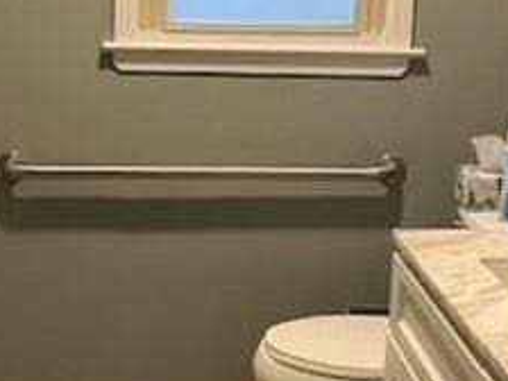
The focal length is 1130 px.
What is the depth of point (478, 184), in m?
2.984
